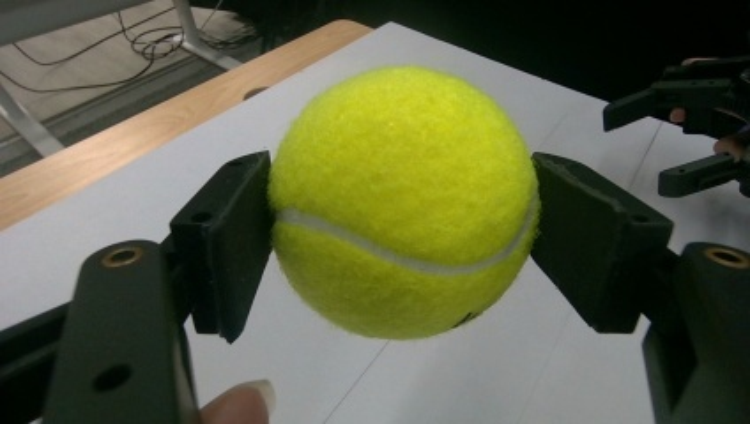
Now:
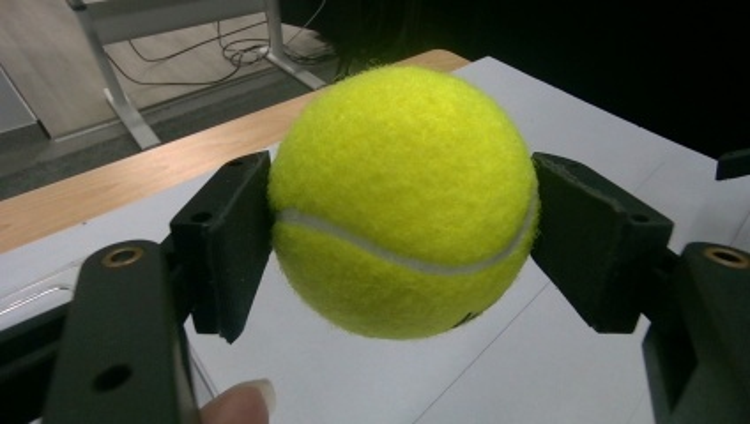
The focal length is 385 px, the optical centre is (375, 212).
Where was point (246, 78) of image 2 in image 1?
[163, 72]
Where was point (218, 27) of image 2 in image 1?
[120, 18]
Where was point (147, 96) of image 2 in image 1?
[50, 105]
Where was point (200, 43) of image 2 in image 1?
[104, 38]
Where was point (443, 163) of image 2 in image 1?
moved
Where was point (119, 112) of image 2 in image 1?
[17, 127]
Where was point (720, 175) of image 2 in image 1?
[609, 124]
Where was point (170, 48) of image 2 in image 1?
[69, 48]
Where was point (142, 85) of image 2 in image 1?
[41, 93]
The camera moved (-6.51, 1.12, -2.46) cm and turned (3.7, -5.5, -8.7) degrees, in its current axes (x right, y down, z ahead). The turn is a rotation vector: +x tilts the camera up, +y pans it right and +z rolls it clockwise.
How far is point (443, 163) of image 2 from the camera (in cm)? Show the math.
Same point in image 1: it moved, so can't triangulate
Depth ≈ 7.7 cm
